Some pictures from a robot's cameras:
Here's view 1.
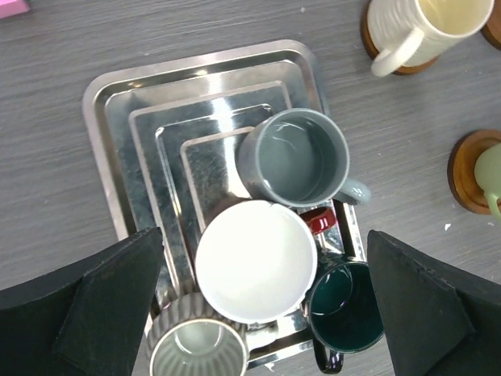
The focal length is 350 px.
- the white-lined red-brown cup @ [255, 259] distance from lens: 32 centimetres
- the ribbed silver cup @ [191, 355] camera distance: 37 centimetres
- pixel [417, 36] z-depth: 33 centimetres
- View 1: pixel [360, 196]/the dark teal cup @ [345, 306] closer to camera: pixel [360, 196]
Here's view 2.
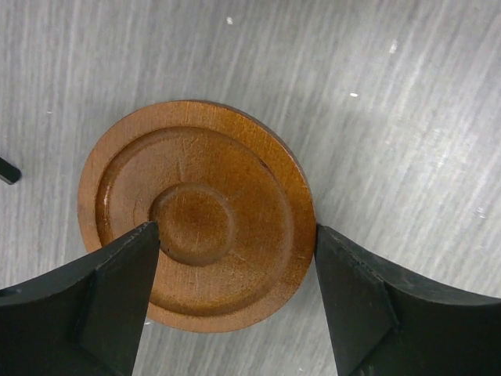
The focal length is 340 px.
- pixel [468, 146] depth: 13 centimetres
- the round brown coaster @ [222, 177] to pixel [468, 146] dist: 10 centimetres
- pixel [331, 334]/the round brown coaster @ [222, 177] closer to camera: pixel [331, 334]
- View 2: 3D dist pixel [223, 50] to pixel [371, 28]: 6 centimetres
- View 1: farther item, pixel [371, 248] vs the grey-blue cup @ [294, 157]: the grey-blue cup @ [294, 157]
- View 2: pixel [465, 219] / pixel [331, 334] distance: 7 centimetres
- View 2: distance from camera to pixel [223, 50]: 14 centimetres
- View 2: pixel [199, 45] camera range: 14 centimetres
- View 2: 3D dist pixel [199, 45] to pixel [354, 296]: 11 centimetres
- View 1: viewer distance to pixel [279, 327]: 40 centimetres
